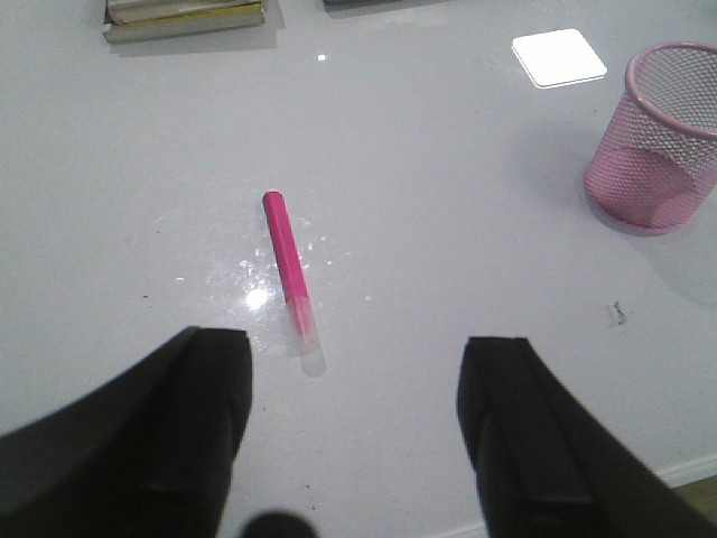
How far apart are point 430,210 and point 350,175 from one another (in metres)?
0.07

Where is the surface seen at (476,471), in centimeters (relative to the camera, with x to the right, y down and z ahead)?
(2.1, 4.1, 10.1)

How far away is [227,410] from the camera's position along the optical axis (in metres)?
0.09

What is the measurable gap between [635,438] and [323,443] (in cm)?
17.8

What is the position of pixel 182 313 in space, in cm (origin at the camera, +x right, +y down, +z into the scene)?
(-11.8, 4.6, 36.7)

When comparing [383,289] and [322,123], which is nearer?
[383,289]

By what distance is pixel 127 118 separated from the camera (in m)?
0.48

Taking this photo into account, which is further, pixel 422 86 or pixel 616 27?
pixel 616 27

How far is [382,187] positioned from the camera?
427 mm

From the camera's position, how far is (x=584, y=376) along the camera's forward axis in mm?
337

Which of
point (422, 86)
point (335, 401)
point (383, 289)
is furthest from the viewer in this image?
point (422, 86)

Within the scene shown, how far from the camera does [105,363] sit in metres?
0.35

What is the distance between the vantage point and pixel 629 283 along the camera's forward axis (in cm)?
37.3

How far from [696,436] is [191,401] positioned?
32.5 cm

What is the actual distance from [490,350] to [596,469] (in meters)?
0.03

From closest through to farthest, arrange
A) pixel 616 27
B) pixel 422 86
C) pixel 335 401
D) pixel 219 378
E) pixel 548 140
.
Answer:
pixel 219 378 < pixel 335 401 < pixel 548 140 < pixel 422 86 < pixel 616 27

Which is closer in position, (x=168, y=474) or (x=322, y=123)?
(x=168, y=474)

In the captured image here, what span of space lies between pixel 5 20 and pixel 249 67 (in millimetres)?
275

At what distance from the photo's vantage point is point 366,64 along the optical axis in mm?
514

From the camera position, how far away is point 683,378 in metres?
0.34

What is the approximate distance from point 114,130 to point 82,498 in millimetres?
457

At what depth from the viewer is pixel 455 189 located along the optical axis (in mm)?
424

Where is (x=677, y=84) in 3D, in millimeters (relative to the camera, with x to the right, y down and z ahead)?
(217, -109, 379)
